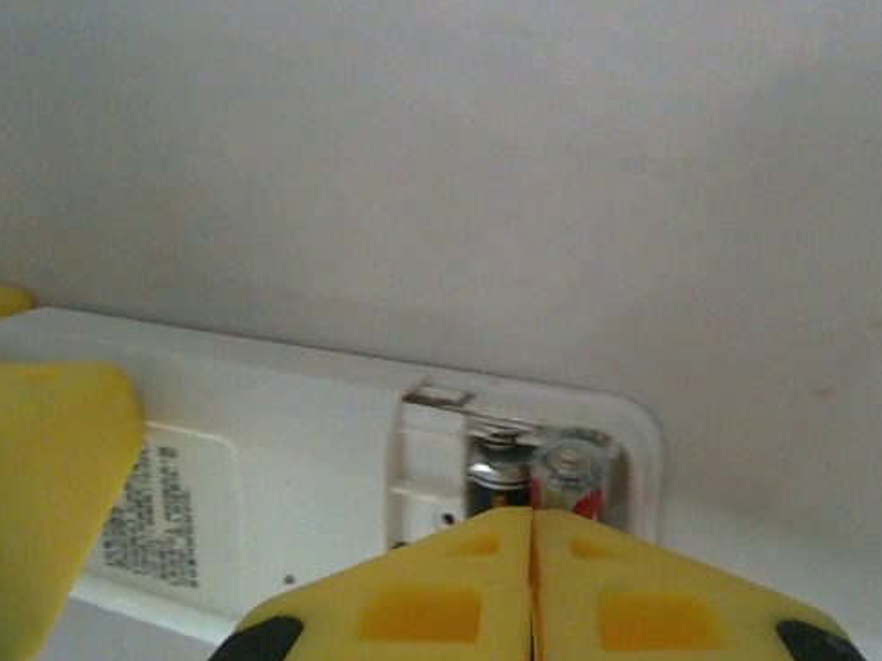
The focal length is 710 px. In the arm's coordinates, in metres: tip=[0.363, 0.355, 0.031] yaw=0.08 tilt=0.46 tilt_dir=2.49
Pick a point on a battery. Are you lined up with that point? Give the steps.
Battery: at (571, 468)
Where the gripper would land: (574, 492)
Gap right in the picture ≈ 0.003 m
Gap up in the picture ≈ 0.009 m
Picture right, in the arm's axes = (cos(yaw), sin(yaw)) = (cos(0.08), sin(0.08)) = (0.997, 0.080)
Picture up, in the arm's axes = (-sin(yaw), cos(yaw)) = (-0.080, 0.997)
Move = gap right · picture right + gap up · picture up = 0.003 · (0.997, 0.080) + 0.009 · (-0.080, 0.997) = (0.002, 0.009) m
New position = tip + move = (0.363, 0.355) + (0.002, 0.009) = (0.365, 0.364) m
Distance to move = √(0.002² + 0.009²) = 0.009 m
Lined up (within 0.02 m)? 0.009 < 0.02, so yes
